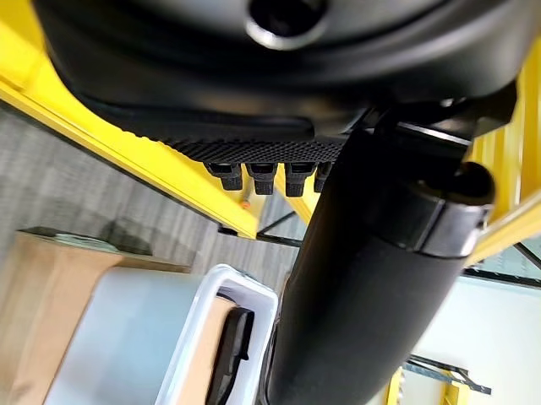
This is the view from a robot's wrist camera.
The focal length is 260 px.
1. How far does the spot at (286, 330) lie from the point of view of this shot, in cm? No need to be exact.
about 7 cm
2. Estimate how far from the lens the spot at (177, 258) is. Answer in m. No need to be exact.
about 0.97 m
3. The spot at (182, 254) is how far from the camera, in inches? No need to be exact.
about 39 in
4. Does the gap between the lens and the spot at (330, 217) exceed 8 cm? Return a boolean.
false
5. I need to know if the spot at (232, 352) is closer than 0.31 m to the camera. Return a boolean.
false
